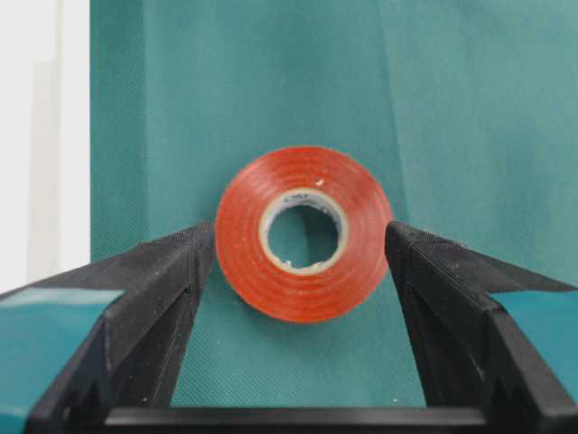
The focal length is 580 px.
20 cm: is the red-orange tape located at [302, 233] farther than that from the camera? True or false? true
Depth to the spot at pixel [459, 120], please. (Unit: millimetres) 266 mm, roughly.
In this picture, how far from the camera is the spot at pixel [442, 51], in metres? 0.275 m.
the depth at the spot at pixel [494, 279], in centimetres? Depth: 10.6 cm.
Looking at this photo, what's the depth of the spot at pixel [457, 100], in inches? Approximately 10.6 in.
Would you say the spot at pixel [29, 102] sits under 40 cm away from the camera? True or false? true
